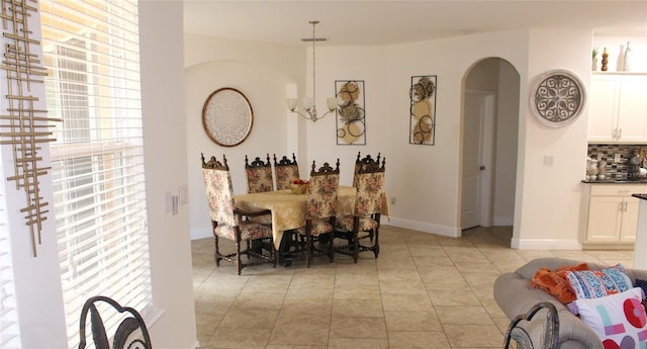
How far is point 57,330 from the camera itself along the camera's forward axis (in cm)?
149

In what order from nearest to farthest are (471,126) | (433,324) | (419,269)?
(433,324), (419,269), (471,126)

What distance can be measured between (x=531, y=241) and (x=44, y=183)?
18.1 ft

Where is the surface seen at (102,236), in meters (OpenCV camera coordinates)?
(-0.92, 0.26, 1.89)

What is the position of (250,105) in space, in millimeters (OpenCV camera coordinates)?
(-1046, -981, 6488)

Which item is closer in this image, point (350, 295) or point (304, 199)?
point (350, 295)

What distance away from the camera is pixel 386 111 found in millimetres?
6797

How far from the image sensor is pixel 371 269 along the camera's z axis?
16.1 feet

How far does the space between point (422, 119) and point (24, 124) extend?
560 cm

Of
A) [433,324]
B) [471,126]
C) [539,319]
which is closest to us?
[539,319]

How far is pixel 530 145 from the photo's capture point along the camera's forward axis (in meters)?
5.50

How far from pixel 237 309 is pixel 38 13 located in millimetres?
2997

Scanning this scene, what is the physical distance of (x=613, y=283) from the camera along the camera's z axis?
7.56 feet

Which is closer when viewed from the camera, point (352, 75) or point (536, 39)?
point (536, 39)

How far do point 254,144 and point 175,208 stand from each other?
4.02 metres

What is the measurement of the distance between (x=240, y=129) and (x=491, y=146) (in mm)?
3723

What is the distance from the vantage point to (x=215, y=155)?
20.6 feet

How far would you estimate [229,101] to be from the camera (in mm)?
6305

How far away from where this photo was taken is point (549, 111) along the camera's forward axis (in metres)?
5.43

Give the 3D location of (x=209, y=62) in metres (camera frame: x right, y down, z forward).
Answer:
(-1.48, -1.46, 5.91)

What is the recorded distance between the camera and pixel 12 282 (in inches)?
51.7

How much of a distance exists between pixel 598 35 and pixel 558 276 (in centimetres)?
452

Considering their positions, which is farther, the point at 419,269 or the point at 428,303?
the point at 419,269
